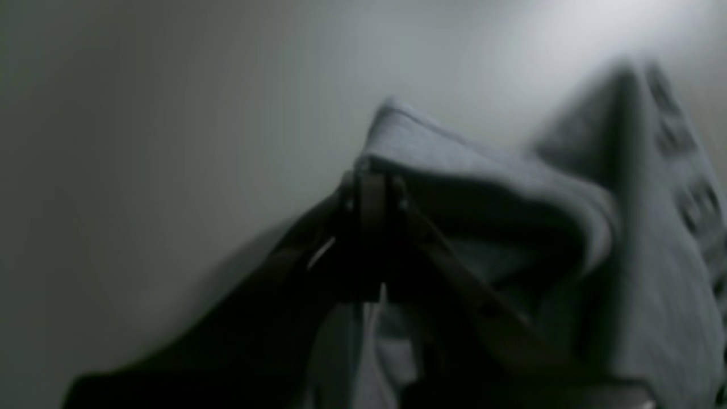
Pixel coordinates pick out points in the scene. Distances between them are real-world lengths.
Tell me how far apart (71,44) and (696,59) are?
391 millimetres

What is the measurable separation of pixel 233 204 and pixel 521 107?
0.18 metres

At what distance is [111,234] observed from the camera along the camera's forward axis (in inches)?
6.73

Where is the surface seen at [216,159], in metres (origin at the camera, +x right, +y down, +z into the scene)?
(-0.087, -0.028, 0.175)

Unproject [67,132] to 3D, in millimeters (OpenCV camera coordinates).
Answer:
(-172, -43, 172)

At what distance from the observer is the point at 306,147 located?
0.583 ft

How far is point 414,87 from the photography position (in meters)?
0.18

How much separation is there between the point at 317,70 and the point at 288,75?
1.7 centimetres

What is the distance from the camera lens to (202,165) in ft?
0.57

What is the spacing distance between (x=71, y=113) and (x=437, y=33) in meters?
0.22

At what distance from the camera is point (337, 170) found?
17.8 cm

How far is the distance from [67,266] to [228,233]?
9.0cm

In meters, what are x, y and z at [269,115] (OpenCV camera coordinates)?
(-0.058, -0.053, 0.177)

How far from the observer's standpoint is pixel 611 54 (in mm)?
194

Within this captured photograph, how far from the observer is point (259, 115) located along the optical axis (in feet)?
0.58

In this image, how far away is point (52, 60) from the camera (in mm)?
174

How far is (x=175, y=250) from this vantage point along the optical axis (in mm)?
172

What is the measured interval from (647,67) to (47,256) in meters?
0.38
